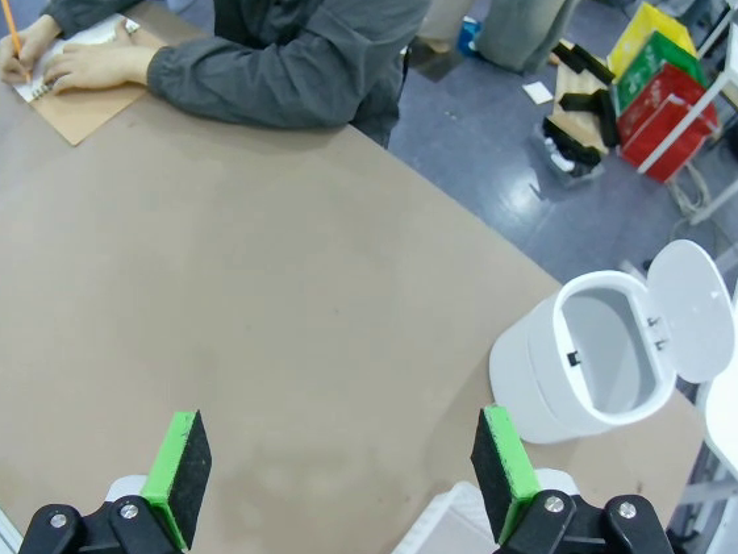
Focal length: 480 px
Q1. Estimate how far from the lens the point at (578, 29) is.
A1. approximately 237.2 centimeters

Q2. How far does the camera sit from the grey floor located at (507, 105)?
A2. approximately 192.7 centimeters

Q3. Report the depth value at the point at (590, 433).
A3. approximately 36.2 centimeters

Q4. The grey floor located at (507, 105) and the point at (590, 433): distance?
A4. approximately 183.9 centimeters

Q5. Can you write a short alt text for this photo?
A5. A robot gripper hovers over a table with an open white bin while a person writes with a pencil nearby.

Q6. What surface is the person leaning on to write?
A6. A plain beige tabletop

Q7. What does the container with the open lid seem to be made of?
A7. White plastic

